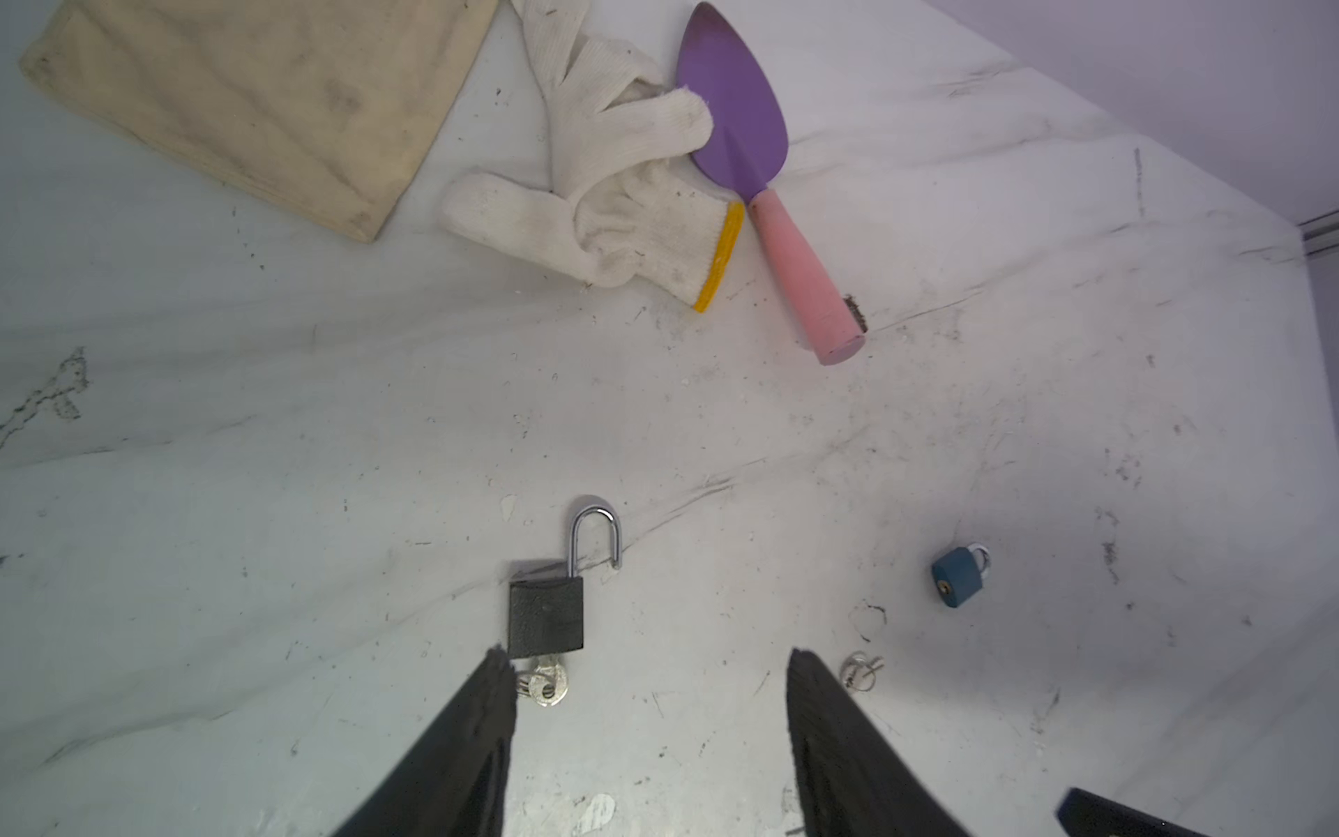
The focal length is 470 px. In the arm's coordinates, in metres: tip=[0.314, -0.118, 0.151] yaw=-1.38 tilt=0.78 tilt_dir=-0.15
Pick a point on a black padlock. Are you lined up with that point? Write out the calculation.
Black padlock: pixel (546, 615)
Going straight down, the gripper lands at: (564, 609)
Error right in the picture ~ -0.007 m
Error up in the picture ~ -0.002 m
Picture right, in the arm's axes = (cos(yaw), sin(yaw)) = (cos(-1.38), sin(-1.38)) = (0.190, -0.982)
Picture up, in the arm's axes = (-sin(yaw), cos(yaw)) = (0.982, 0.190)
Move = error right * picture right + error up * picture up = -0.007 * (0.190, -0.982) + (-0.002) * (0.982, 0.190) = (-0.003, 0.006) m
New position = tip + move = (0.314, -0.118) + (-0.003, 0.006) = (0.311, -0.112) m
Distance to move = sqrt((-0.003)**2 + 0.006**2) = 0.007 m
Lined up (within 0.02 m)? 0.007 < 0.02, so yes
